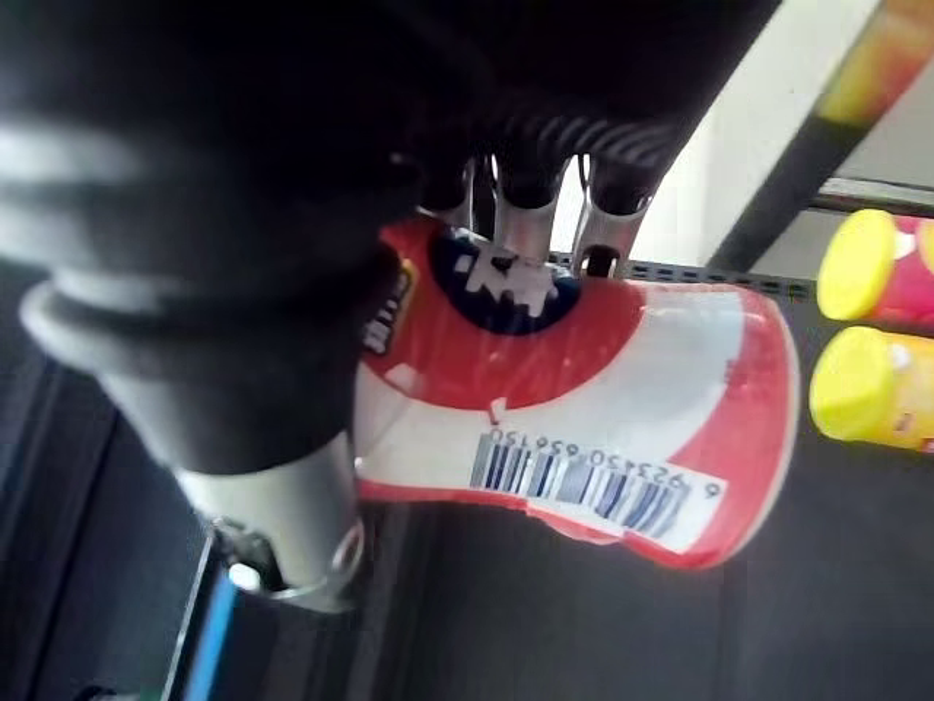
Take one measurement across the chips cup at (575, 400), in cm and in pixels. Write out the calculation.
True span ≈ 5.3 cm
Opposite edges: (548, 524), (602, 279)
Apparent span = √((602 − 548)² + (524 − 279)²) = 251 px
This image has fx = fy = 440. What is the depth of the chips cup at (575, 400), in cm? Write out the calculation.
Distance from the camera = focal length × true span / apparent span = 440 × 5.3 / 251 = 9.3 cm
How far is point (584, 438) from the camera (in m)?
0.087
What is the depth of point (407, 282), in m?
0.088
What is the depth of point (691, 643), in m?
0.408
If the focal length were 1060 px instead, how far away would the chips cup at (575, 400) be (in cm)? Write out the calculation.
Distance from the camera = focal length × true span / apparent span = 1060 × 5.3 / 251 = 22.4 cm
